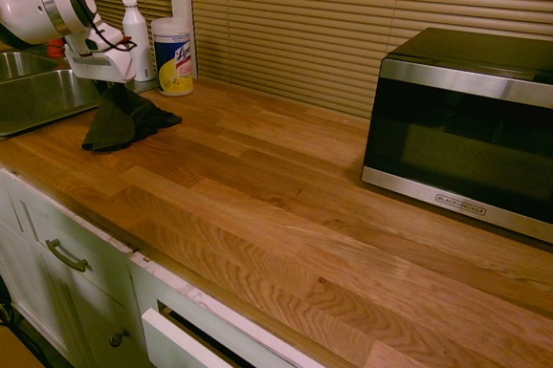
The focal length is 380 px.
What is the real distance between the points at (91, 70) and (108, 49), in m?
0.106
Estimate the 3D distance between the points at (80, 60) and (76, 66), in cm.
3.2
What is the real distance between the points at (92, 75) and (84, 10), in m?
0.210
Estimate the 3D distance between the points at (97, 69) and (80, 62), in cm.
5.6
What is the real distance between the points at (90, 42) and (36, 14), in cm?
11.9
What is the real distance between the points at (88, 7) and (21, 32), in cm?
12.6
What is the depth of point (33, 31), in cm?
68.1
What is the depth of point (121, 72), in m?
0.803
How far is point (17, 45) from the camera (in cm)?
69.6
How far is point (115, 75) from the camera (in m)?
0.820
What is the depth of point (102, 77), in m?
0.856
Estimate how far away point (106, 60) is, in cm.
81.1
